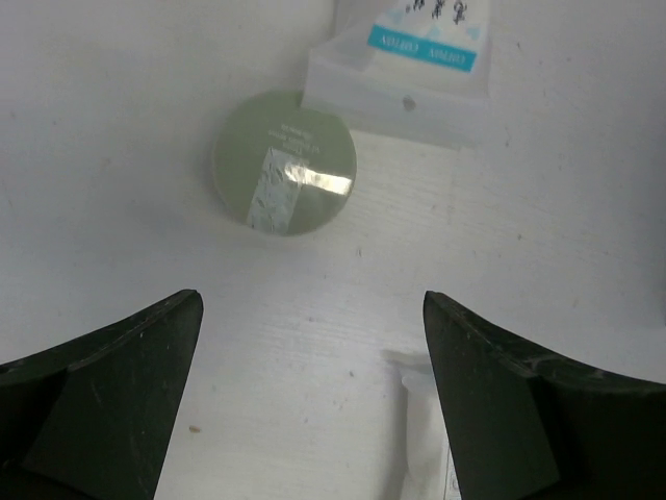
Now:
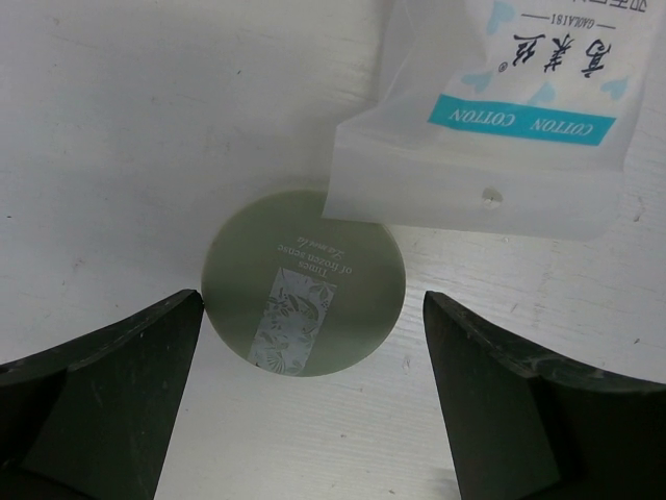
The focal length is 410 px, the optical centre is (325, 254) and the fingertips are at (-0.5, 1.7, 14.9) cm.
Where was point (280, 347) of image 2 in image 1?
[270, 210]
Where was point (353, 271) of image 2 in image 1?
[320, 151]
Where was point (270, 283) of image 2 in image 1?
[262, 160]
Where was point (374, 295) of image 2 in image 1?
[335, 170]
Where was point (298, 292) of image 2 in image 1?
[283, 166]
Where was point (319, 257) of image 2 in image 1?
[297, 139]
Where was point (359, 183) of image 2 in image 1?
[325, 87]
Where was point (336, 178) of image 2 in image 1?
[310, 84]
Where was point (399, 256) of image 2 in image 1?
[351, 142]
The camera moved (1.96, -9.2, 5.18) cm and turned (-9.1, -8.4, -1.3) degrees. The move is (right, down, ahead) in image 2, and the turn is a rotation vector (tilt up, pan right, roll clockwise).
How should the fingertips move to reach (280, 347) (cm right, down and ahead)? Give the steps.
In image 1: (270, 210)
Lens distortion: small
Corrected for the turn = (270, 210) rotated by (9.1, 8.4, 1.3) degrees = (332, 142)
Shift in y = 142 - 347 = -205 px
Pixels from centre = 142 - 254 = -112 px
Depth = (focal length * move down - pixels from centre * move ahead) / shift = (410 * (-9.2) - (-112) * 5.18) / (-205) = (-3772 - (-580.16)) / (-205) = -3191.84 / (-205) = 15.6 cm
Right of the camera = (x - centre x) * depth / focal length = (280 - 325) * 15.6 / 410 = -1.7 cm
Down from the camera = (y - centre y) * depth / focal length = (347 - 254) * 15.6 / 410 = 3.5 cm
From the fingertips = (right, down, depth) - fingertips = (-1.7, 3.5, 15.6) - (-0.5, 1.7, 14.9) = (-1.2, 1.8, 0.7) cm
Between the fingers? maybe
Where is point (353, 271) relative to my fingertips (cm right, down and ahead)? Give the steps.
In image 1: (320, 151)
Lens distortion: small
Corrected for the turn = (320, 151) rotated by (9.1, 8.4, 1.3) degrees = (385, 77)
Shift in y = 77 - 271 = -194 px
Pixels from centre = 77 - 254 = -177 px
Depth = (focal length * move down - pixels from centre * move ahead) / shift = (410 * (-9.2) - (-177) * 5.18) / (-194) = (-3772 - (-916.86)) / (-194) = -2855.14 / (-194) = 14.7 cm
Right of the camera = (x - centre x) * depth / focal length = (353 - 325) * 14.7 / 410 = 1.0 cm
Down from the camera = (y - centre y) * depth / focal length = (271 - 254) * 14.7 / 410 = 0.6 cm
From the fingertips = (right, down, depth) - fingertips = (1.0, 0.6, 14.7) - (-0.5, 1.7, 14.9) = (1.5, -1.1, -0.2) cm
Between the fingers? maybe
